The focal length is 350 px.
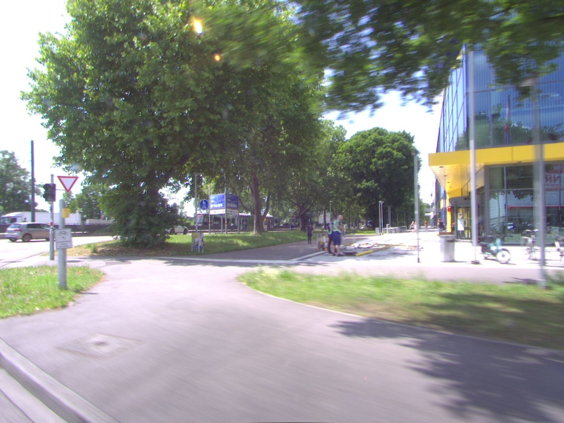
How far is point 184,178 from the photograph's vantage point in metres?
25.3

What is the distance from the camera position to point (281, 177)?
114ft

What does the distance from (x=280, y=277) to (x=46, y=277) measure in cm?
625

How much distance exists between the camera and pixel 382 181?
179 ft

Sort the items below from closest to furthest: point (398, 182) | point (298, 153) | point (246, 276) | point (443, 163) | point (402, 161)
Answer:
point (246, 276), point (443, 163), point (298, 153), point (402, 161), point (398, 182)

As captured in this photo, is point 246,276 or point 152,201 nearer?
point 246,276

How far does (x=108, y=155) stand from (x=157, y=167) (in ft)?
7.72

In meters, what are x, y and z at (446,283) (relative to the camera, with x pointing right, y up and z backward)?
(4.02, -1.68, -8.31)

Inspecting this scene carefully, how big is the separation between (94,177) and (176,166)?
15.3ft

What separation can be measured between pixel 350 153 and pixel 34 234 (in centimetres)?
4825

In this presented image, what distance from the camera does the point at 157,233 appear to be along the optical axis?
19.2 m

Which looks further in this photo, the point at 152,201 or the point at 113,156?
the point at 152,201

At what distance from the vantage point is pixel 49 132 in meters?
17.6

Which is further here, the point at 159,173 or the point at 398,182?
the point at 398,182

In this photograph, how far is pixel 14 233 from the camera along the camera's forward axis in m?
26.0

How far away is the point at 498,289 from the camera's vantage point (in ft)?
24.3

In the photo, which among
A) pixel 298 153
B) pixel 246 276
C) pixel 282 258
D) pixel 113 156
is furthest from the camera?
pixel 298 153

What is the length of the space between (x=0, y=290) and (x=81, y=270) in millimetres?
3607

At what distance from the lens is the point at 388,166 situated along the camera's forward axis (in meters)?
53.7

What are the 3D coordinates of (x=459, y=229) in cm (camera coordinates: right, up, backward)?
(1164, -116, -2239)

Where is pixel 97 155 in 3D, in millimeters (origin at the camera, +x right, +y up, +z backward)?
(-9222, 2687, -17551)

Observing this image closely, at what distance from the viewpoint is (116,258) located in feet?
51.2

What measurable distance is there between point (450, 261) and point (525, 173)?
2242cm
